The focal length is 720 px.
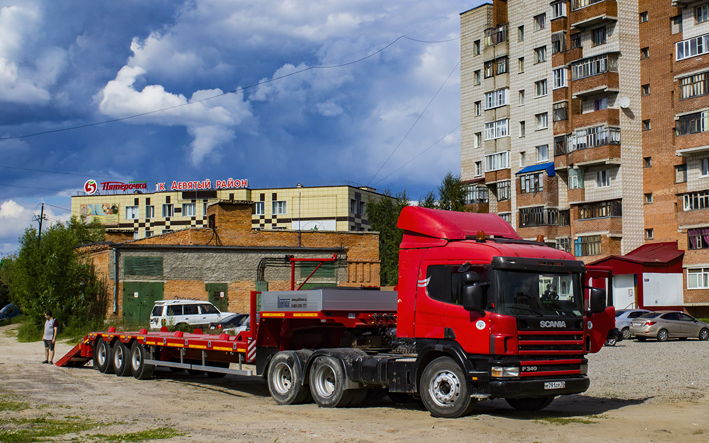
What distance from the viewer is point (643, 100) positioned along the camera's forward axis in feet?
170

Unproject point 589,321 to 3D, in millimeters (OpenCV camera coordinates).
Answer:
(3810, 1615, 11719)

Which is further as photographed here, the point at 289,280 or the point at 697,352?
the point at 289,280

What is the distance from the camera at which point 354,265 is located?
41.1 m

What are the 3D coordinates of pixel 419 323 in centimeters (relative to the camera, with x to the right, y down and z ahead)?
(107, 168, 1188)

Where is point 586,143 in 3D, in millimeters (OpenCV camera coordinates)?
(17106, -5731, 53281)

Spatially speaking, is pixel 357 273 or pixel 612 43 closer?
pixel 357 273

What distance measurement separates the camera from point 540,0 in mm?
58156

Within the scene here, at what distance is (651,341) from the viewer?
104ft

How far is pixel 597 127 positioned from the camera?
52594 millimetres

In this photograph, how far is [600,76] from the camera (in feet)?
171

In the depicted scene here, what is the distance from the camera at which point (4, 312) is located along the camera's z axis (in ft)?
205

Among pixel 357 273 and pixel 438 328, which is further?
pixel 357 273

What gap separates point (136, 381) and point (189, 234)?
21183 mm

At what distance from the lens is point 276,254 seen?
39.3 metres

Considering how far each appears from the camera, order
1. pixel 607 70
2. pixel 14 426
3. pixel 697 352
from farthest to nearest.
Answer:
pixel 607 70
pixel 697 352
pixel 14 426

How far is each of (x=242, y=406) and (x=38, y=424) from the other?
3.80 meters

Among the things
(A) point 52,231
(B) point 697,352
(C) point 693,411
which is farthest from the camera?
(A) point 52,231

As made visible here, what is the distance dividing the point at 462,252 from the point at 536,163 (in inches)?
1917

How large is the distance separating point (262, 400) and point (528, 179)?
46711 millimetres

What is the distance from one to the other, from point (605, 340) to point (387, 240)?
2009 inches

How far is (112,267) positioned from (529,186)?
34103 millimetres

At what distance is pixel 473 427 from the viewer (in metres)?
10.4
